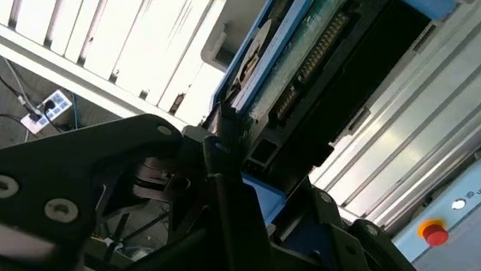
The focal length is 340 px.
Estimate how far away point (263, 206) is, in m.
0.13
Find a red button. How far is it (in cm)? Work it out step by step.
Position in the image: (436, 236)
Opposite edges: (426, 226), (443, 243)
Size in the image = sqrt((443 - 426)^2 + (243 - 226)^2) = 24 px
Real size: about 3.1 cm
Distance from the camera = focal length * real size / size in the image = 340 * 3.1 / 24 = 43.9 cm
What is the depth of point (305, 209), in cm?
12.3
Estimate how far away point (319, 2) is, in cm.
11.7
